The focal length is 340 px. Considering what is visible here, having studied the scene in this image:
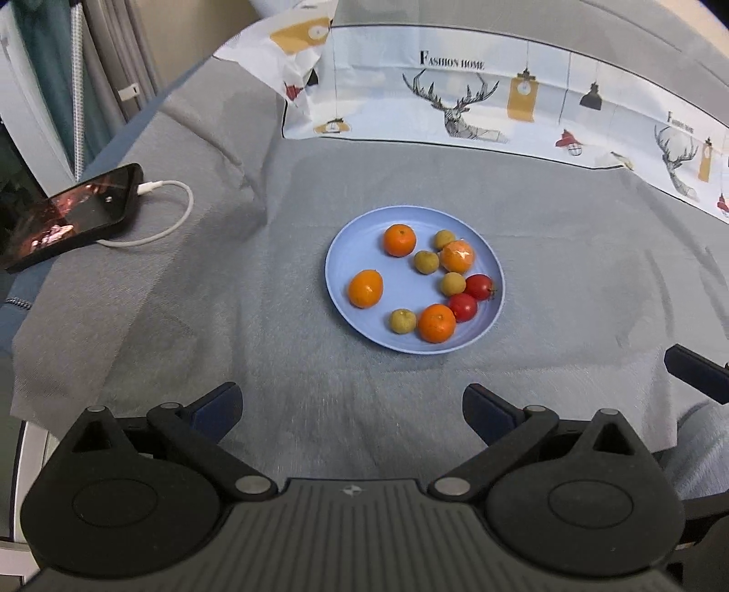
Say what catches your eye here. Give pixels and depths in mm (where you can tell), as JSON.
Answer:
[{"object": "printed deer-pattern cloth", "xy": [479, 100], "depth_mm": 538}, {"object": "phone", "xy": [69, 214]}, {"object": "white charging cable", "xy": [191, 199]}, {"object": "light blue plate", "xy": [356, 246], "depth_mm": 373}]

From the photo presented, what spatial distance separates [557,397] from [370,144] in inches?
17.48

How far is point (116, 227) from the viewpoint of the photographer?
0.653 feet

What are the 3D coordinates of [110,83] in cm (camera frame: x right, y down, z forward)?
(-55.4, -49.8, 48.5)

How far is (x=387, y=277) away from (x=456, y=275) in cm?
7.2

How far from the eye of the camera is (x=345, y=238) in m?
0.37

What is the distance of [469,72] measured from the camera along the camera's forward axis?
493mm

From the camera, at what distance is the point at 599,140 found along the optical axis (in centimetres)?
51.3

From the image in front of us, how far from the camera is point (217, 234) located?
0.29 m

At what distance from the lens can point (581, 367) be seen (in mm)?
299

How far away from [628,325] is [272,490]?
17.26 inches

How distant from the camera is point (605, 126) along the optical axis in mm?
497

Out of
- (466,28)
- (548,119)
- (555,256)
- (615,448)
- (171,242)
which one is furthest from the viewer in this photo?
(548,119)

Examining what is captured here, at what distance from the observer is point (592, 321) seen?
32.8cm

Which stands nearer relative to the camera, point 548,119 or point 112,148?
point 112,148

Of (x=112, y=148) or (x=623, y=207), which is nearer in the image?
(x=112, y=148)

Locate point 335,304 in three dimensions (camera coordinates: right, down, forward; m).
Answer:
(-0.021, 0.001, 0.342)

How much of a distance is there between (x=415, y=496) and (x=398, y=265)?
0.32 meters
